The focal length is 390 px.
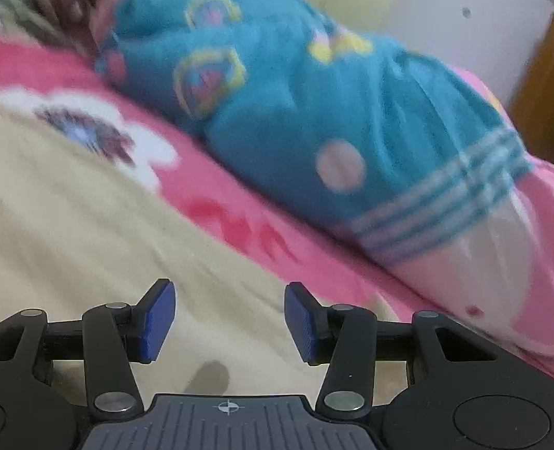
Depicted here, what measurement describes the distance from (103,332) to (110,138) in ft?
1.237

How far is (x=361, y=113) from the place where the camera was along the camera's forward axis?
453mm

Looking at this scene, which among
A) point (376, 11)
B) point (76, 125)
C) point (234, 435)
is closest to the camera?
point (234, 435)

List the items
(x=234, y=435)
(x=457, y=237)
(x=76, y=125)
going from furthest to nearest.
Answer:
(x=457, y=237) > (x=76, y=125) > (x=234, y=435)

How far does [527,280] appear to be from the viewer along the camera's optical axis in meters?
0.434

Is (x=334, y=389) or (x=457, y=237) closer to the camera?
(x=334, y=389)

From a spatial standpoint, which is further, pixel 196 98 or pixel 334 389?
pixel 196 98

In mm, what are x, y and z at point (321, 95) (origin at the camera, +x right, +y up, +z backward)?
(59, 164, -473)

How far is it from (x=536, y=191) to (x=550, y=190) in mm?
21

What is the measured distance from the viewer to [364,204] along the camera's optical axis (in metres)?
0.461

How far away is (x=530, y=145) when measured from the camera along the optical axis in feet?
6.908

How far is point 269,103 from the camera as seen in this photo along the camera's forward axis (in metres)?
0.498

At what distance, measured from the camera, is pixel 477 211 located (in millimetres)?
426

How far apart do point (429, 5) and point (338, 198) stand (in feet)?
7.696

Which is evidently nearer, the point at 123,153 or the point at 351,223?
the point at 123,153

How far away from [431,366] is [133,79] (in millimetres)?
598

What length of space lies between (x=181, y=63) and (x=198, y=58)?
2.6 cm

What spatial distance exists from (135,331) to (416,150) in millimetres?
414

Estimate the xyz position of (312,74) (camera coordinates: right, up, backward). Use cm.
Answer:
(5.2, 20.0, -49.1)

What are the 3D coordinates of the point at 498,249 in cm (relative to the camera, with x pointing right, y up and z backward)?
(28.0, -3.5, -43.0)

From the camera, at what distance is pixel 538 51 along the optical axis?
1.936 m

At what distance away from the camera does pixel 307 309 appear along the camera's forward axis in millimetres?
113

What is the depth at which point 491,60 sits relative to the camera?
7.068ft
